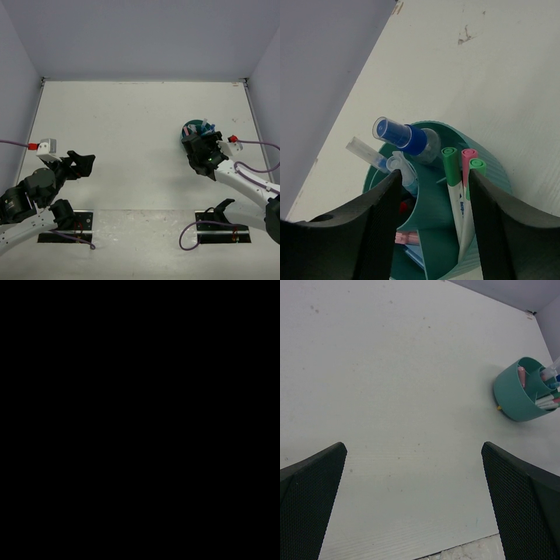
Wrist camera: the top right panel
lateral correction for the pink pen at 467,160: Right
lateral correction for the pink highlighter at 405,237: Left
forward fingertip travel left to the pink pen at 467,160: 1.8 cm
